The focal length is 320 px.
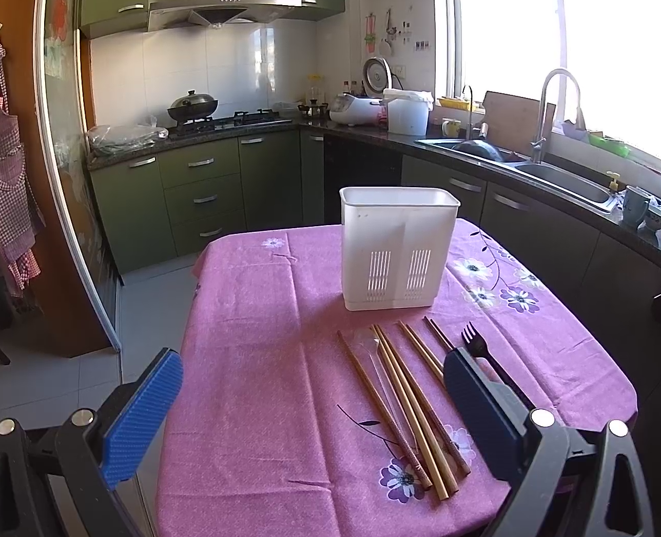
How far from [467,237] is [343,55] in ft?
6.385

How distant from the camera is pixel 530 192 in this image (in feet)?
2.502

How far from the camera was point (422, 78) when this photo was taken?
154.1 centimetres

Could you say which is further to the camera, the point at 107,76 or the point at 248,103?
the point at 248,103

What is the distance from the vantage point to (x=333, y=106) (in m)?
1.576

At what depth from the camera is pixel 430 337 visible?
0.389m

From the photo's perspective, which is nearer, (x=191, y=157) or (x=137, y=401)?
(x=137, y=401)

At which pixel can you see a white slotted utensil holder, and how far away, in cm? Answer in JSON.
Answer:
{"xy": [397, 249], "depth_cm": 38.0}

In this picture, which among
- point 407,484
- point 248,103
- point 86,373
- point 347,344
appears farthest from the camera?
point 248,103

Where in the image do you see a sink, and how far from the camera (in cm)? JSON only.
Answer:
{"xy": [561, 180], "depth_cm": 97.3}

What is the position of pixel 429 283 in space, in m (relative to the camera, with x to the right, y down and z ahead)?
(0.135, 0.020, 0.415)

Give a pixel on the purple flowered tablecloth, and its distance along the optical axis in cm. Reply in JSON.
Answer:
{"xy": [263, 390], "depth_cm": 31.9}

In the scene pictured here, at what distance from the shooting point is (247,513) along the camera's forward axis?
20.0cm

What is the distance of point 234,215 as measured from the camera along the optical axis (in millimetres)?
1866

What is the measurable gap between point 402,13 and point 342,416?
2081 mm

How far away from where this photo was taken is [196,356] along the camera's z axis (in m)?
0.352

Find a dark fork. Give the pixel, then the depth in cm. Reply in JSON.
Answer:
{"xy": [477, 346], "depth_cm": 35.5}

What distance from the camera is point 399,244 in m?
0.377

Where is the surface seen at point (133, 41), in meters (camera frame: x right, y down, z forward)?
(-1.278, -1.510, 1.368)

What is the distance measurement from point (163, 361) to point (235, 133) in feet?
5.842

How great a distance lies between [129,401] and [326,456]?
230 mm
